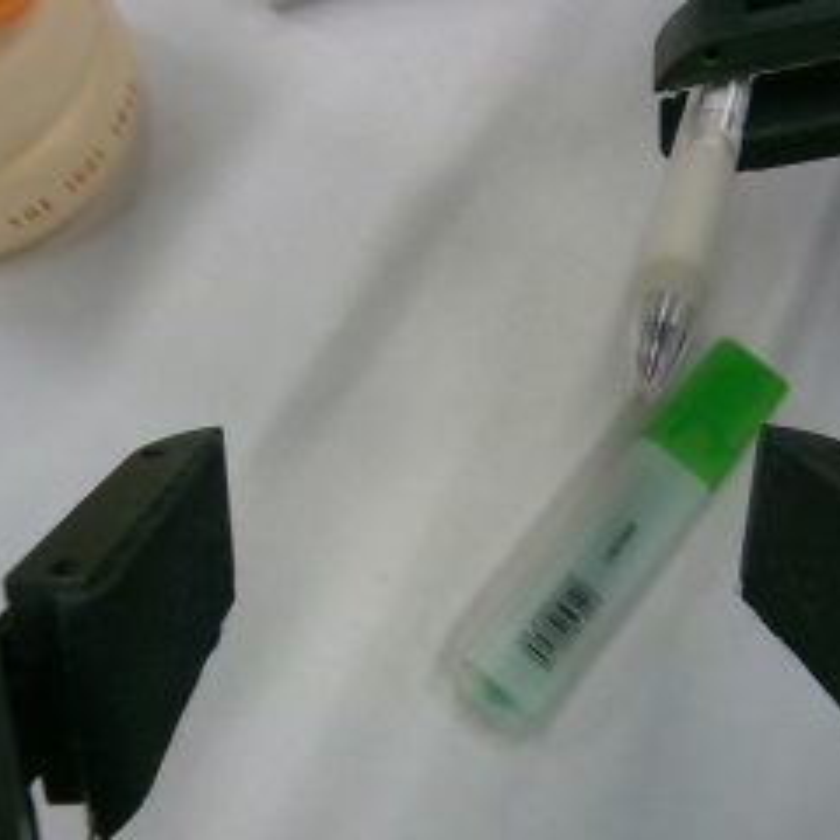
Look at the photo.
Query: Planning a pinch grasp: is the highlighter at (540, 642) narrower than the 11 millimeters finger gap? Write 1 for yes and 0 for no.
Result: 0
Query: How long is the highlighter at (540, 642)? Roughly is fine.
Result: 119 millimeters.
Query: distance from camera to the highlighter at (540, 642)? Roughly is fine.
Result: 185 millimeters.
